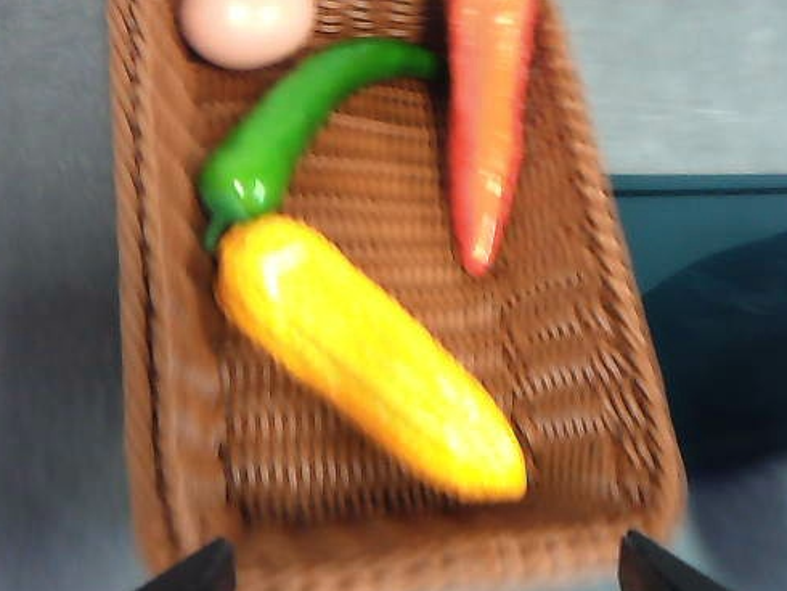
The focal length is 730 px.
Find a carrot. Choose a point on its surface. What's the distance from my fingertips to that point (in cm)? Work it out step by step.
Where the fingertips would meet: at (435, 555), depth ≈ 12.3 cm
Carrot: at (490, 114), depth ≈ 32.8 cm
Ahead = object depth - fingertip depth = 32.8 - 12.3 = 20.5 cm
Right of the fingertips ≈ 2.6 cm
Down from the fingertips ≈ -14.9 cm
Total distance = √(ahead² + right² + down²) = √(20.5² + 2.6² + (-14.9)²) = 25.5 cm
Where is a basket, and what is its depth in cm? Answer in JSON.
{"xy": [579, 363], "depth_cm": 31.0}
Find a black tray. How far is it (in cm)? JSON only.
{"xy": [771, 315], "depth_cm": 42.4}
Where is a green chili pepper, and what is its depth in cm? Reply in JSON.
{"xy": [291, 129], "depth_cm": 30.1}
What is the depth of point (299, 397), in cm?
29.3
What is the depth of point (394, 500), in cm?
29.1
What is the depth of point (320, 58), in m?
0.321
